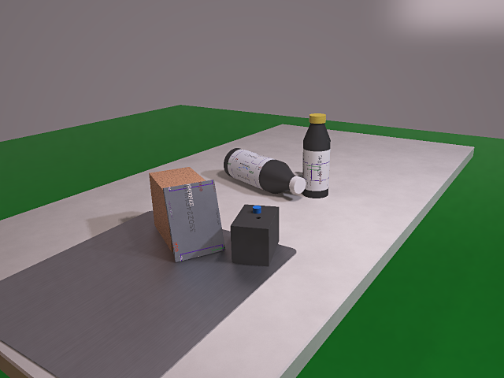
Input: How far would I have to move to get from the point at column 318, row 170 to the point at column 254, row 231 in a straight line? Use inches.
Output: Roughly 10.7 inches
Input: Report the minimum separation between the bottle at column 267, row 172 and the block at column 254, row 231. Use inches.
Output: Roughly 6.0 inches
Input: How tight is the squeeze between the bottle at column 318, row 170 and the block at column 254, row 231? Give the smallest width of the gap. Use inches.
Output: Roughly 7.5 inches
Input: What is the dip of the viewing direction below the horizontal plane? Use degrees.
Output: Roughly 20°
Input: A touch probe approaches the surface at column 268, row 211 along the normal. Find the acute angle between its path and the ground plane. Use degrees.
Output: Roughly 90°
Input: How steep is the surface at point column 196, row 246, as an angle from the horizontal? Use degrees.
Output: Roughly 72°
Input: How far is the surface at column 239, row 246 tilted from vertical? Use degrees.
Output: Roughly 0°
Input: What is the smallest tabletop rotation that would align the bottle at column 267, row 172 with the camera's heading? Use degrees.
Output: Roughly 38°
